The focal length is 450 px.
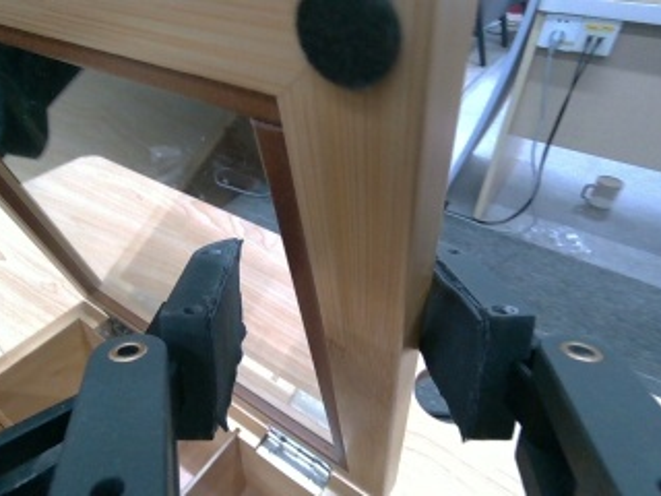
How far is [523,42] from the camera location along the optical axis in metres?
1.309

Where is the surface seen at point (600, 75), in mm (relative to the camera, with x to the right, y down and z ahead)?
(699, -451, 1232)

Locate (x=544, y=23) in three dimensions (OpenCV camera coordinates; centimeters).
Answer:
(55.7, -58.9, 122.6)

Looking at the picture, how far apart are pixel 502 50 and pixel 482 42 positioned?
0.311m

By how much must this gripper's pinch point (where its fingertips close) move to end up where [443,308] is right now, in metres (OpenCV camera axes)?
(0.022, 0.005, -0.027)

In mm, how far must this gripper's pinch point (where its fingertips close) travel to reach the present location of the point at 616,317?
1468

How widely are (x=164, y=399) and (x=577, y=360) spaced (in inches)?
2.28

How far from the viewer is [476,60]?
295.9cm

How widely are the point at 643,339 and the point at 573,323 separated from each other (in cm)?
17.0

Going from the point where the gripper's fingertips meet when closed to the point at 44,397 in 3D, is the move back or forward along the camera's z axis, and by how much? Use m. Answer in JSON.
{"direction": "forward", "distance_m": 0.168}

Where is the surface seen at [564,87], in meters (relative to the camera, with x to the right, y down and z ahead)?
(0.637, -0.438, 1.283)

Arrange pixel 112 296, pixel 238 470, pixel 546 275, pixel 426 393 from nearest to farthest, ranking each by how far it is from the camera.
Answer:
pixel 238 470
pixel 112 296
pixel 426 393
pixel 546 275

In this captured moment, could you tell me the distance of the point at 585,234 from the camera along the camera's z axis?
1.619 meters

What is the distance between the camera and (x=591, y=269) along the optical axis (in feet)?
4.847

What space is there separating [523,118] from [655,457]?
1507 mm

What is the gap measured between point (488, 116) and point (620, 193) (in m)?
0.702

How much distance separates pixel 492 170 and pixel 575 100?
1.086ft

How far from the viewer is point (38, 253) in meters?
0.437

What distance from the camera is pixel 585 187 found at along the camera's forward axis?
6.031 ft

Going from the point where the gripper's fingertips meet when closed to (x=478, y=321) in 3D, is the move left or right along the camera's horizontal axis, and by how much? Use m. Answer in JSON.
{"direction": "right", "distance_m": 0.025}

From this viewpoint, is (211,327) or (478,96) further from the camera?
(478,96)

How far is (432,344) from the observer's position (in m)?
0.091

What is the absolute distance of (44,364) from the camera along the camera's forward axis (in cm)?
27.2

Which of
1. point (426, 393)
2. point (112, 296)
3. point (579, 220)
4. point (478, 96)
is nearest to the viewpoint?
point (112, 296)

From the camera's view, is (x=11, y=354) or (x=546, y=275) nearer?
(x=11, y=354)

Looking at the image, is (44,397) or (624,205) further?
(624,205)

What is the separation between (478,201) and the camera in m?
1.631
